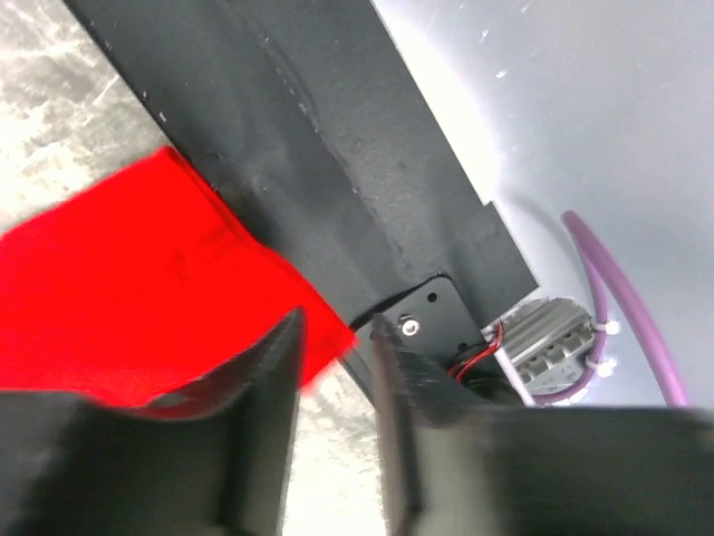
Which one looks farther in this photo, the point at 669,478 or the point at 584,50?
the point at 584,50

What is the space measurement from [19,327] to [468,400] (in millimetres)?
244

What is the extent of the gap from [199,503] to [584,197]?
0.903ft

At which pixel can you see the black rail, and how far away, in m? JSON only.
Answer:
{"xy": [314, 168], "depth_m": 0.232}

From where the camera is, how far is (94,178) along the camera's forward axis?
0.709 ft

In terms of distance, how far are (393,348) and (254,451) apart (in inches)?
1.72

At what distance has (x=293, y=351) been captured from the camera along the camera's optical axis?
11.5cm

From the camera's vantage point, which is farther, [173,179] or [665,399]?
[665,399]

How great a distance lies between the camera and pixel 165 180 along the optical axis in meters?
0.220

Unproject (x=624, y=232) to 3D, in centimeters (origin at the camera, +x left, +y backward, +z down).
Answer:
(-17.3, -27.9, -2.5)

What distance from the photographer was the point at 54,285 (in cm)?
22.3

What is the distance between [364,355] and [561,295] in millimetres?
135

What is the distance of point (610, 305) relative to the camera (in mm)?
293

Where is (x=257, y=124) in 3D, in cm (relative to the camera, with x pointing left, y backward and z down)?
(5.0, -22.1, -7.4)

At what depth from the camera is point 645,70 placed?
0.814 ft

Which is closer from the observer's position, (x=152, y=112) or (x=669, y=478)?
(x=669, y=478)

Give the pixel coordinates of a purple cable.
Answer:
(625,290)

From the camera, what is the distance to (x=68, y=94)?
0.670 feet

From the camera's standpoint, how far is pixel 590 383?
30.9cm
